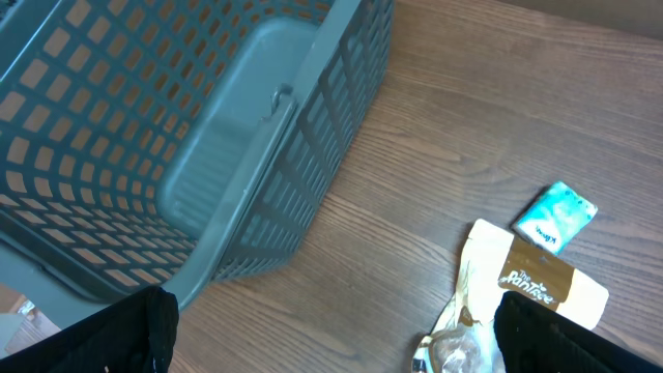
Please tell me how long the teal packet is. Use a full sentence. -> A ruler laid along the teal packet would read about 75mm.
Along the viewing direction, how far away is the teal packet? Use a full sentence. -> The z-distance from the camera to the teal packet is 377mm.
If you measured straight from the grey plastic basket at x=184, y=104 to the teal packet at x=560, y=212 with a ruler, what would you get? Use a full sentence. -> The distance from the grey plastic basket at x=184, y=104 to the teal packet at x=560, y=212 is 498mm.
